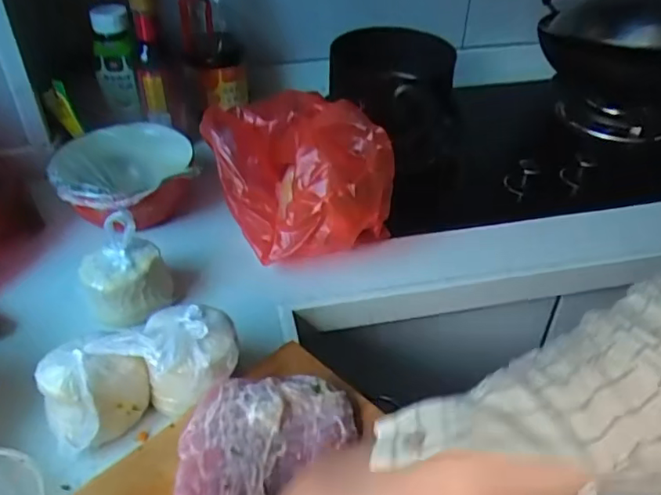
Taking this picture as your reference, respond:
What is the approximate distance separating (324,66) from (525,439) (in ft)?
2.904

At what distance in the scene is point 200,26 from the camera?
2.989 ft

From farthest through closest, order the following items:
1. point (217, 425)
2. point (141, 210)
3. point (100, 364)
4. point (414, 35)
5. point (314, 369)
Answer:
1. point (414, 35)
2. point (141, 210)
3. point (314, 369)
4. point (100, 364)
5. point (217, 425)

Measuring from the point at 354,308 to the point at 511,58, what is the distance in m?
0.771

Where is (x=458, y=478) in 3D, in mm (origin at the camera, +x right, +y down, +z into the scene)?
(64, 116, 293)

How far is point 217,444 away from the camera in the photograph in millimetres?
443

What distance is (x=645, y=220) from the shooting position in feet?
2.603

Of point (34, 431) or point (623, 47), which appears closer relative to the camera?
point (34, 431)

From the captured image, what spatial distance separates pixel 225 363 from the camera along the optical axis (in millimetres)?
508

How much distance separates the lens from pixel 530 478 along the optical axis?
288mm

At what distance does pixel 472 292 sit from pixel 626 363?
16.06 inches

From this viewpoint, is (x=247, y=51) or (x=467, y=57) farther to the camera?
(x=467, y=57)

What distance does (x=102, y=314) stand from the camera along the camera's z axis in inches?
23.72

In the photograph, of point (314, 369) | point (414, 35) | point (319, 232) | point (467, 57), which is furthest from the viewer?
point (467, 57)

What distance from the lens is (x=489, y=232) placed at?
77.1 centimetres

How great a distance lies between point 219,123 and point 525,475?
61.3 cm

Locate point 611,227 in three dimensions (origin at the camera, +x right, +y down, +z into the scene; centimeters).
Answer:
(38.0, -2.7, 78.9)

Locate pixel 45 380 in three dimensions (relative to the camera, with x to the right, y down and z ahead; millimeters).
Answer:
(-243, 113, 497)

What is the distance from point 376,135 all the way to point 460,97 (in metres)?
0.398

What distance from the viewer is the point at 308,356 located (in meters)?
0.570

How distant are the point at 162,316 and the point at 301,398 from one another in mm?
144

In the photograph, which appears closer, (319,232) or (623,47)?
(319,232)

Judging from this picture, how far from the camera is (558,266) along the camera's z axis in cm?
71.6
